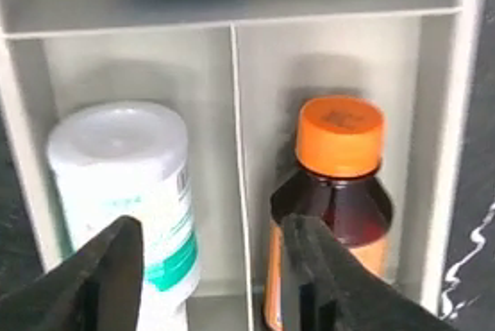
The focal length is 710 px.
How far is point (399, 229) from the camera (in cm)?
29.3
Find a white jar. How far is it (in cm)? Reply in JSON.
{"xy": [118, 154], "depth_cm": 22.1}
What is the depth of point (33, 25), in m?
0.209
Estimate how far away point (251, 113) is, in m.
0.260
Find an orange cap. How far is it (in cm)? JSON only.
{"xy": [342, 127], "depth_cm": 22.8}
